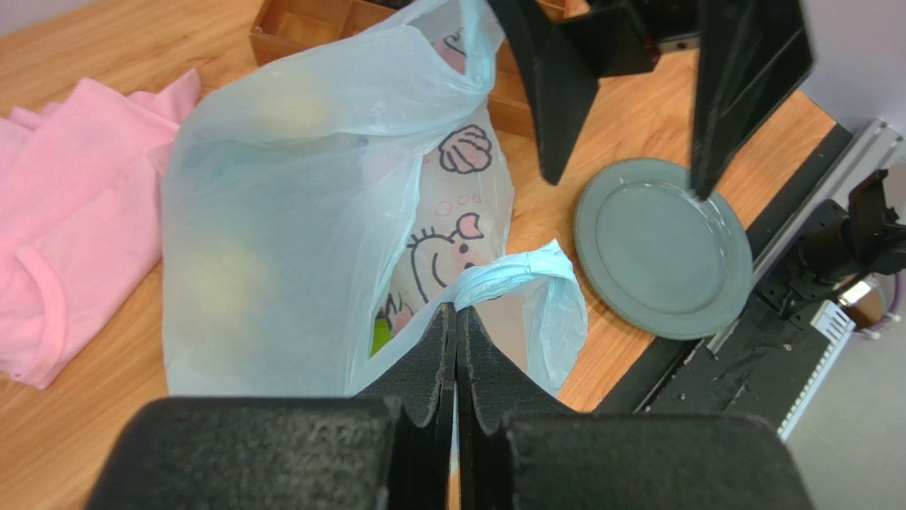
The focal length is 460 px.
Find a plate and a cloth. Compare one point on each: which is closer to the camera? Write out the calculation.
Plate: at (662, 243), depth ≈ 53.2 cm
Cloth: at (83, 149), depth ≈ 43.1 cm
Depths: 43.1 < 53.2
Answer: cloth
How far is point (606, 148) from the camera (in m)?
0.578
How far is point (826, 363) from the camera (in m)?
0.521
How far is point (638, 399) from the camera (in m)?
0.473
